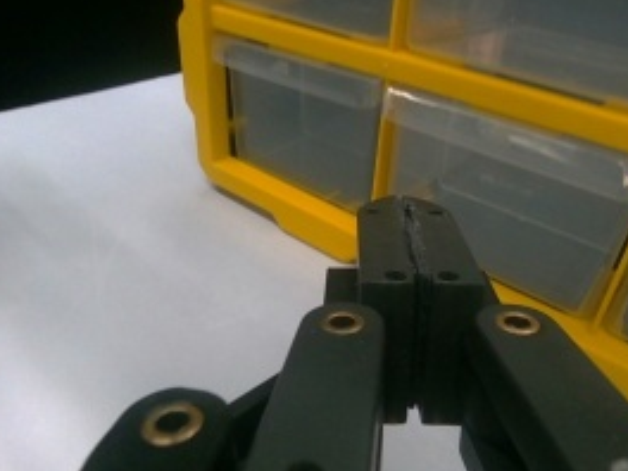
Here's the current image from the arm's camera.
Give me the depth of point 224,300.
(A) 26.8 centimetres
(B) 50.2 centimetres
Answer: A
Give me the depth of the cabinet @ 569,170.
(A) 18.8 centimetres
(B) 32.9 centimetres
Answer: A
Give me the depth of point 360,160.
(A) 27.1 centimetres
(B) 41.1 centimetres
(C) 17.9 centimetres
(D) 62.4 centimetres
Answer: A
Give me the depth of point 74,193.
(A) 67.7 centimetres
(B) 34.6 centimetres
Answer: B
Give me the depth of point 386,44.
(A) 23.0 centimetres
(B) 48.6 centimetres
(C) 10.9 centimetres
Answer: A
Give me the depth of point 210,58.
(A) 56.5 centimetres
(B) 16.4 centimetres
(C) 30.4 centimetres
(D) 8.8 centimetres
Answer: C
